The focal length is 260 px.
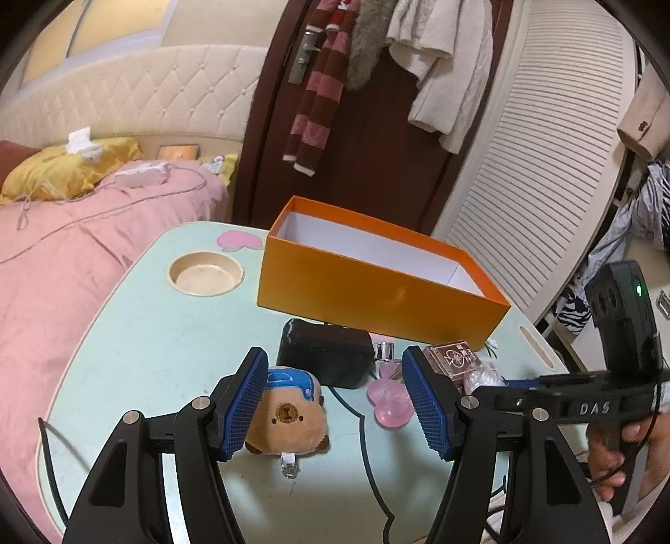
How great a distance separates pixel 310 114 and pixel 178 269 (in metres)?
0.622

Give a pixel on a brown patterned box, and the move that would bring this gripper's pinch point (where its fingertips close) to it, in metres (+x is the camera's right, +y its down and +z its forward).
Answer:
(454, 355), offset (0.106, 0.028, 0.074)

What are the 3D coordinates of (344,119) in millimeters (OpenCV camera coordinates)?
(29, -539, 715)

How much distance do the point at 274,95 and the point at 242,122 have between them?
0.453 ft

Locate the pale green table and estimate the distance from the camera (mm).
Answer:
(137, 334), 146 mm

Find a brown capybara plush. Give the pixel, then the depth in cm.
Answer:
(288,418), 11.5 cm

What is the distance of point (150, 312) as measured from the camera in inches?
6.57

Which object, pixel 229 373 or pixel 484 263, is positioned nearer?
pixel 229 373

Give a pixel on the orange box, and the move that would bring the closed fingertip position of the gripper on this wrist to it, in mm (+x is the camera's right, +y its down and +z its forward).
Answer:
[368, 293], offset (26, -28, 66)

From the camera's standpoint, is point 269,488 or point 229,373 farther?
point 229,373

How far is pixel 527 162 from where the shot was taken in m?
0.587

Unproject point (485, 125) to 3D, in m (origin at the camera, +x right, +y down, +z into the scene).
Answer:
(0.578, -0.612, 0.724)

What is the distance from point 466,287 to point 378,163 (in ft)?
2.231

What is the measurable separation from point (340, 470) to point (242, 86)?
925 millimetres

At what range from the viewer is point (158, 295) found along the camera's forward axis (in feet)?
0.607

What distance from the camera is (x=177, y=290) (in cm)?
19.7

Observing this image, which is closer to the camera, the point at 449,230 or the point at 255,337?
the point at 255,337

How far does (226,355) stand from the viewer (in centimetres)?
16.5

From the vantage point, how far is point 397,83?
64.6cm

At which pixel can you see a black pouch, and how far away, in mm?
(324, 355), 151 mm

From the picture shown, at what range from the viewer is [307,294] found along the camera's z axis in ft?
0.656

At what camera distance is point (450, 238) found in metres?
0.969
